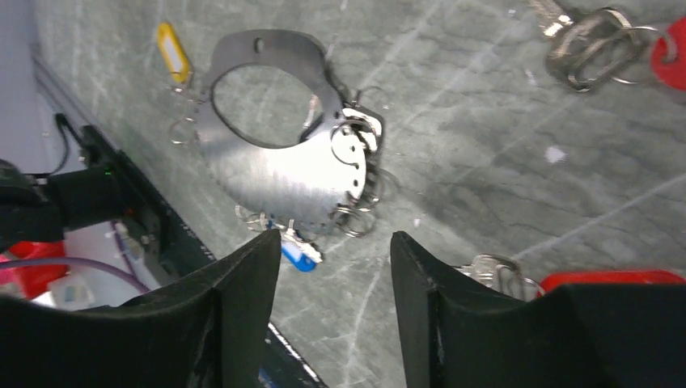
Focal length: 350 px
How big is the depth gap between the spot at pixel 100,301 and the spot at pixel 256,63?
About 43.8 centimetres
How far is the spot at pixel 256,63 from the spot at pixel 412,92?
About 11.1 centimetres
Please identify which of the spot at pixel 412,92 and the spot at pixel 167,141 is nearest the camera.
The spot at pixel 412,92
